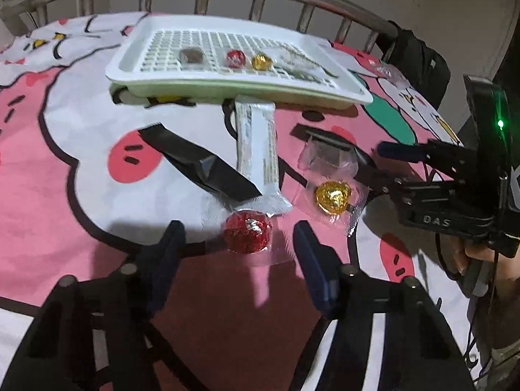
[request] Cropping slivers off the image's lower edge, which object is lost sooner, the white bar packet at pixel (256, 149) or the red foil candy at pixel (247, 231)?
[reply] The red foil candy
[request] Discarding the one that sits higher in the picture, which of the white bar packet at pixel (256, 149) or the red foil candy at pixel (247, 231) is kept?
[reply] The red foil candy
[request] Suppose you skip the white bar packet at pixel (256, 149) except when it is nearer the camera than the red foil candy at pixel (247, 231). Do you skip the white bar packet at pixel (256, 149)?
[reply] Yes
